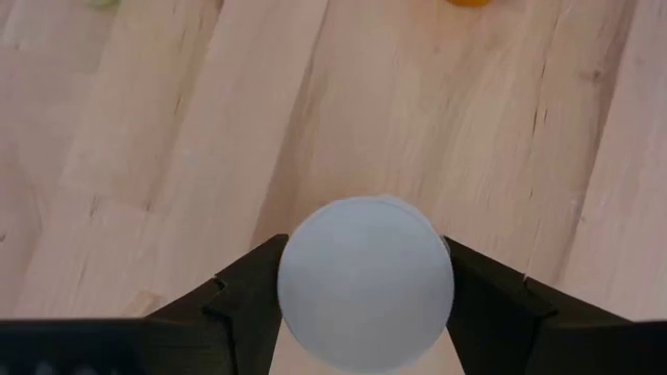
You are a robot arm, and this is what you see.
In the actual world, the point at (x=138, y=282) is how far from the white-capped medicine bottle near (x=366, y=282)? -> ~11.8 centimetres
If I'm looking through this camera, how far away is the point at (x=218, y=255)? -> ~15.1 centimetres
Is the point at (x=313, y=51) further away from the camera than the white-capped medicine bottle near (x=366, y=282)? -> Yes
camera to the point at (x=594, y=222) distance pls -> ~15.0 centimetres
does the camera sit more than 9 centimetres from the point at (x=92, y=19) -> Yes
